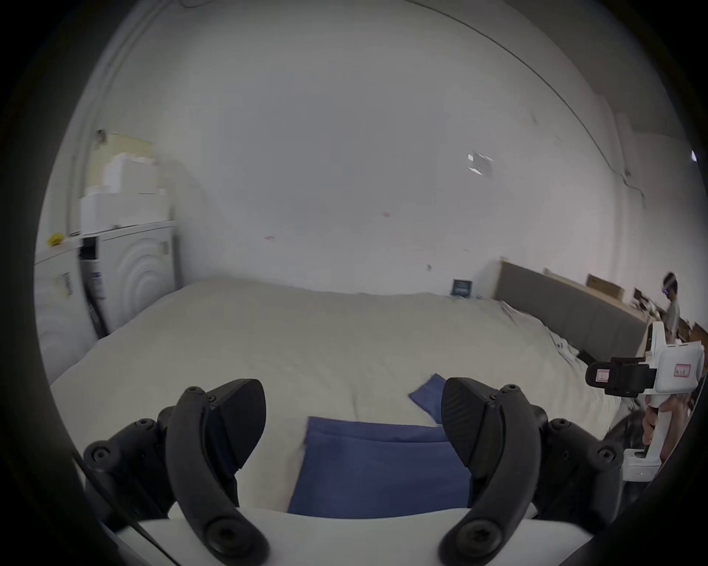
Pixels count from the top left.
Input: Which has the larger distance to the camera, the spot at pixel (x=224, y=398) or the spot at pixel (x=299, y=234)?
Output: spot at pixel (x=299, y=234)
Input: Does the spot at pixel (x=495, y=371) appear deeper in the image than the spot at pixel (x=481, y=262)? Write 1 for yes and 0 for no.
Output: 0
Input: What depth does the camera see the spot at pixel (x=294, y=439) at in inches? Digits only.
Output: 12.3
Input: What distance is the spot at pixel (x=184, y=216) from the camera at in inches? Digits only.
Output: 37.9
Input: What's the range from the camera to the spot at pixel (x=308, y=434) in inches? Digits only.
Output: 12.8
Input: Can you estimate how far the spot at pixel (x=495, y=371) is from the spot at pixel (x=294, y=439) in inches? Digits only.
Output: 25.3
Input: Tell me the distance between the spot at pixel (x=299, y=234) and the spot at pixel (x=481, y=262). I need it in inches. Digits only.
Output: 50.5
